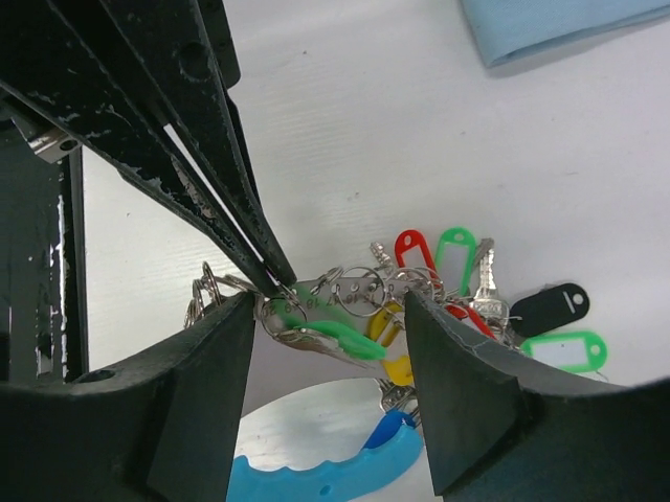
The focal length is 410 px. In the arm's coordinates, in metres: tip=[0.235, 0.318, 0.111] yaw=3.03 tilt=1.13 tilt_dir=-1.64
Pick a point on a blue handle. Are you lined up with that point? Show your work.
Blue handle: at (340, 481)
Where the gripper would land if lowered vertically: (331, 300)
Gap right in the image ~ -0.002 m
Gap up in the image ~ -0.083 m
Image right, in the arm's axes = (cos(yaw), sin(yaw)) = (cos(3.03), sin(3.03)) = (-0.994, 0.111)
Image up, in the arm's axes = (-sin(yaw), cos(yaw)) = (-0.111, -0.994)
Move = gap right * image right + gap up * image up = -0.002 * (-0.994, 0.111) + (-0.083) * (-0.111, -0.994) = (0.011, 0.082) m
Goal = tip + move = (0.235, 0.318) + (0.011, 0.082) = (0.246, 0.400) m
Distance to move = sqrt(0.011**2 + 0.082**2) = 0.083 m
Lined up (within 0.02 m)? 0.083 >= 0.02, so no
